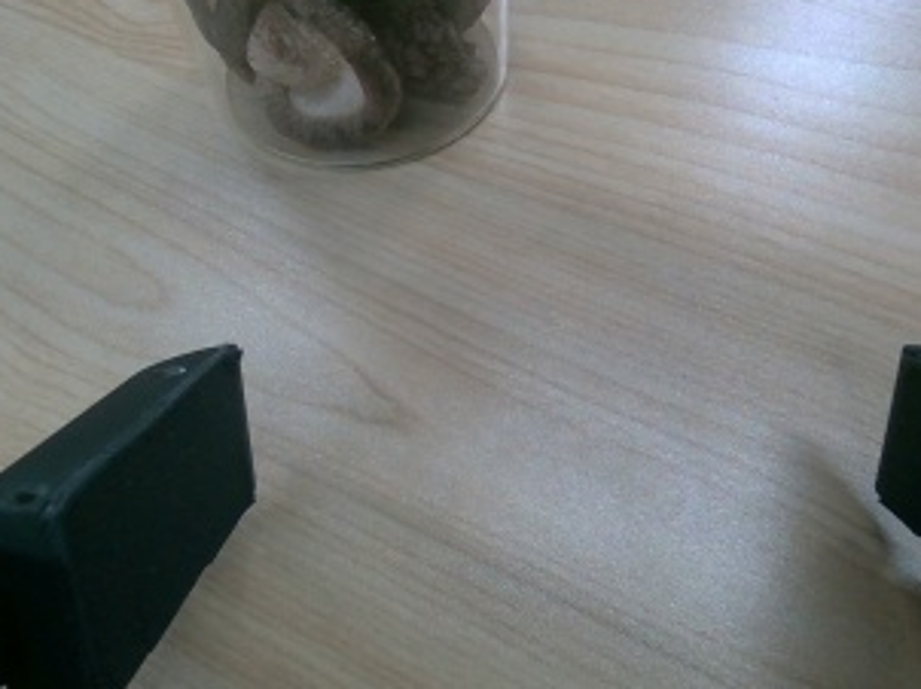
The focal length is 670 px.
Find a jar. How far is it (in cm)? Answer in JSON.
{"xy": [349, 44], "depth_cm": 11.3}
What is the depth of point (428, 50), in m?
0.120
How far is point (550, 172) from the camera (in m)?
0.132
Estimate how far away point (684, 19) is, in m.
0.156
